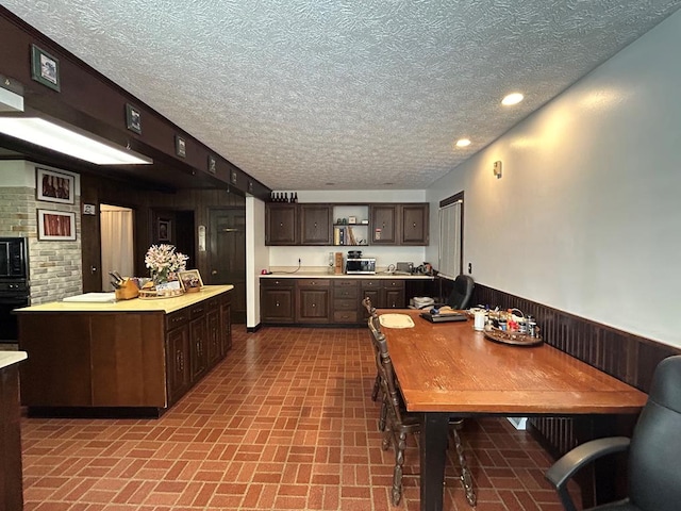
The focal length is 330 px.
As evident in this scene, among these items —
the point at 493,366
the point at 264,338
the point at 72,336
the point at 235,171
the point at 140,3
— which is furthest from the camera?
the point at 264,338

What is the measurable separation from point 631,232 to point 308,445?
231 centimetres

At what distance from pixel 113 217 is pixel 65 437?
4.83 metres

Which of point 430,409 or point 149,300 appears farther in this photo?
point 149,300

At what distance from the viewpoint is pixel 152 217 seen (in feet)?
18.8

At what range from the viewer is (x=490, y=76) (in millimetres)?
1946

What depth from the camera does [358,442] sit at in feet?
7.78

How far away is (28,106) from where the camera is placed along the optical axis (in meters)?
1.73

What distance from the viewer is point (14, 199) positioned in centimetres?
402

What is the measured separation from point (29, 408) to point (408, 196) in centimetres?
555

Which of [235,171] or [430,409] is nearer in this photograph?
[430,409]

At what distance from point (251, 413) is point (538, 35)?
315cm

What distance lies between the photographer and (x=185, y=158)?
2.94 metres

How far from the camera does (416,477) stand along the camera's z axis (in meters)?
1.95

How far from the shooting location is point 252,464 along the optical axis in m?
2.14

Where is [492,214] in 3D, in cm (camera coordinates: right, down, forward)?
(148, -40, 321)

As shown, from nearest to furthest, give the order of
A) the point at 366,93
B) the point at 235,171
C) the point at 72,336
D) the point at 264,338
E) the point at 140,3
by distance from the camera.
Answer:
the point at 140,3, the point at 366,93, the point at 72,336, the point at 235,171, the point at 264,338

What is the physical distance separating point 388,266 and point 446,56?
14.7 ft

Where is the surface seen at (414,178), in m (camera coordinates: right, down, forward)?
(1.10, -1.15, 4.92)

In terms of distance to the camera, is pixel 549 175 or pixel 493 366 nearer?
pixel 493 366

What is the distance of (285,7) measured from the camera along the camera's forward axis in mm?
1372

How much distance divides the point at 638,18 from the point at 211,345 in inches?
161

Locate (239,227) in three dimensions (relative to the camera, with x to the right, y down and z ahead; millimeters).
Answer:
(-1761, -494, 5773)
